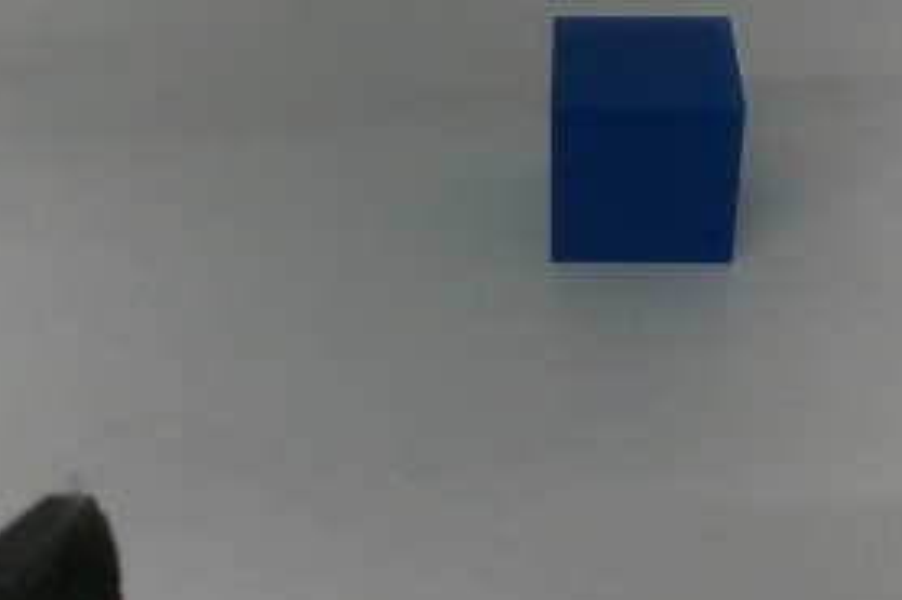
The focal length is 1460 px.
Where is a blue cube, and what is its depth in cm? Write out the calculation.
Location: (647, 137)
Endpoints: (647, 17), (647, 261)
Span in pixels = 261 - 17 = 244 px
Real span ≈ 6.6 cm
Depth = focal length × real span / span in pixels = 1460 × 6.6 / 244 = 39.5 cm
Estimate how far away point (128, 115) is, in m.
0.468
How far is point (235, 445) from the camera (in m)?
0.339
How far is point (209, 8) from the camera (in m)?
0.530
